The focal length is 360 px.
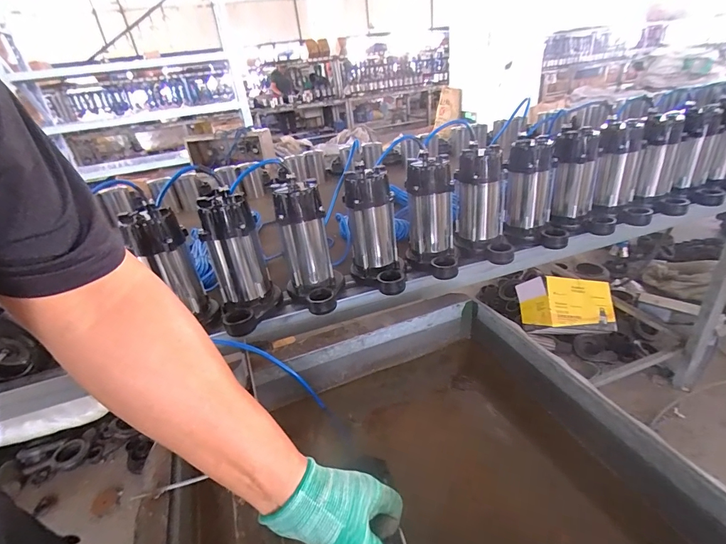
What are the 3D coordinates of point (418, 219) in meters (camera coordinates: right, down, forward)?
(0.125, -0.118, 0.809)

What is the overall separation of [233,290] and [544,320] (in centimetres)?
127.0

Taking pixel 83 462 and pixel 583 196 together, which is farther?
pixel 83 462

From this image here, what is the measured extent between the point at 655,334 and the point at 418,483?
154.3 cm

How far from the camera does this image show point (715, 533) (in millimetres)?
384

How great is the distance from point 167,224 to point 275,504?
0.492m

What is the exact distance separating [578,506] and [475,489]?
14.3cm

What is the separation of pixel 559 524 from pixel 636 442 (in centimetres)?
17.3

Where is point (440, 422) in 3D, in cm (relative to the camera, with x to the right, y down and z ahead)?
(14.2, 27.5, 66.1)

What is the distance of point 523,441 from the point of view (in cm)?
61.8

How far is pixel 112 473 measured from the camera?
4.364ft

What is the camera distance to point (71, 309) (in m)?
0.283

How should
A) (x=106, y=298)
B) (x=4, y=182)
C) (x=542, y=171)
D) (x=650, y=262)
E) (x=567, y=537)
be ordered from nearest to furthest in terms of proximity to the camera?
(x=4, y=182) → (x=106, y=298) → (x=567, y=537) → (x=542, y=171) → (x=650, y=262)

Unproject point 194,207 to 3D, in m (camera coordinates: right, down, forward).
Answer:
(-0.671, -0.256, 1.444)

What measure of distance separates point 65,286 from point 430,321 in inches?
22.14

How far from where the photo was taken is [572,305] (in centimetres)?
148.8

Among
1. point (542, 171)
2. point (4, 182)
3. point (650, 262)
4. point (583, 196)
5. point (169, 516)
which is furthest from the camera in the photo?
point (650, 262)

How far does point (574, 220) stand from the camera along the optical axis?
2.866ft

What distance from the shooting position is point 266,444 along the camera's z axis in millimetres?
330

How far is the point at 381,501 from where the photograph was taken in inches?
14.77

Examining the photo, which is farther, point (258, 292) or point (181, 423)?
point (258, 292)

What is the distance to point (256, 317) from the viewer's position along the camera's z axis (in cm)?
68.4
